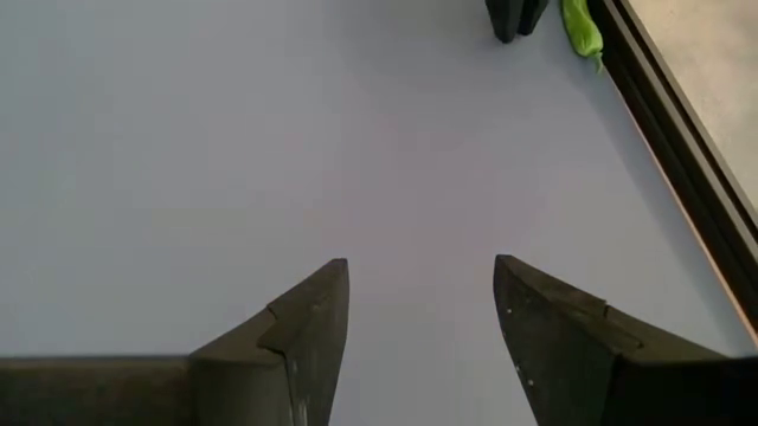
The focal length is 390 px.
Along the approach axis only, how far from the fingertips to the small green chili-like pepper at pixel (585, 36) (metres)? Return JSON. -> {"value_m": 0.164}
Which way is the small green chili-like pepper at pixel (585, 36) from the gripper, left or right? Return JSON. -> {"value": "right"}
